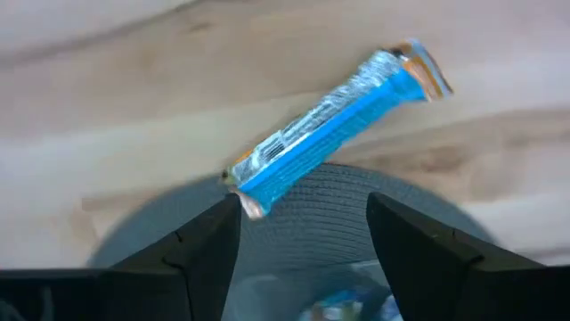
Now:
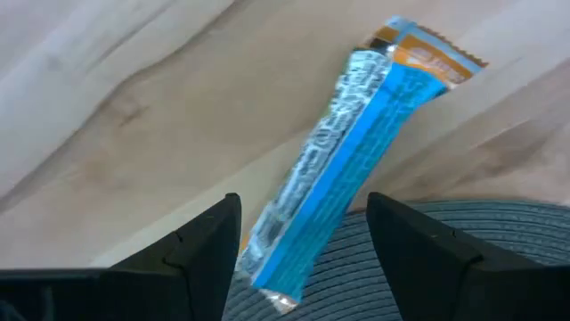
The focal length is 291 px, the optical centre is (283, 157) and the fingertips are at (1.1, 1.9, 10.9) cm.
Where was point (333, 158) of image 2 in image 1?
[340, 114]
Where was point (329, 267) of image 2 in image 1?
[306, 190]
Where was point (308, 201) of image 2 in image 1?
[310, 137]
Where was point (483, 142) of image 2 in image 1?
[431, 147]
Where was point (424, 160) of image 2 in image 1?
[391, 143]
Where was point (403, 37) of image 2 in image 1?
[414, 55]
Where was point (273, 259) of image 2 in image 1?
[265, 172]
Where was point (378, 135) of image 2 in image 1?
[375, 108]
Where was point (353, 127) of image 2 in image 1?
[362, 97]
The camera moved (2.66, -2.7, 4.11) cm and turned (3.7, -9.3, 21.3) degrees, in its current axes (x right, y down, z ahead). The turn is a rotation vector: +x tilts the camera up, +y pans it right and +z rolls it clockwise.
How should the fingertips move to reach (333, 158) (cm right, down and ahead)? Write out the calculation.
Same point in image 1: (340, 114)
Lens distortion: small
Without the rotation = (340, 114) rotated by (-3.7, 9.3, -21.3) degrees = (372, 104)
Disparity in y = 104 − 158 = -54 px
Pixels from centre = 104 − 157 = -53 px
Depth = (focal length × move down − pixels from centre × move ahead) / disparity = (291 × (-2.7) − (-53) × 4.11) / (-54) = (-785.7 − (-217.83)) / (-54) = -567.87 / (-54) = 10.5 cm
Right of the camera = (x − centre x) × depth / focal length = (333 − 283) × 10.5 / 291 = 1.8 cm
Down from the camera = (y − centre y) × depth / focal length = (158 − 157) × 10.5 / 291 = 0.0 cm
From the fingertips = (right, down, depth) − fingertips = (1.8, 0.0, 10.5) − (1.1, 1.9, 10.9) = (0.7, -1.9, -0.4) cm
Between the fingers? no
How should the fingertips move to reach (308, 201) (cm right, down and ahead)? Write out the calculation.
Same point in image 1: (310, 137)
Lens distortion: small
Without the rotation = (310, 137) rotated by (-3.7, 9.3, -21.3) degrees = (352, 138)
Disparity in y = 138 − 201 = -63 px
Pixels from centre = 138 − 157 = -19 px
Depth = (focal length × move down − pixels from centre × move ahead) / disparity = (291 × (-2.7) − (-19) × 4.11) / (-63) = (-785.7 − (-78.09)) / (-63) = -707.61 / (-63) = 11.2 cm
Right of the camera = (x − centre x) × depth / focal length = (308 − 283) × 11.2 / 291 = 1.0 cm
Down from the camera = (y − centre y) × depth / focal length = (201 − 157) × 11.2 / 291 = 1.7 cm
From the fingertips = (right, down, depth) − fingertips = (1.0, 1.7, 11.2) − (1.1, 1.9, 10.9) = (-0.1, -0.2, 0.3) cm
Between the fingers? yes
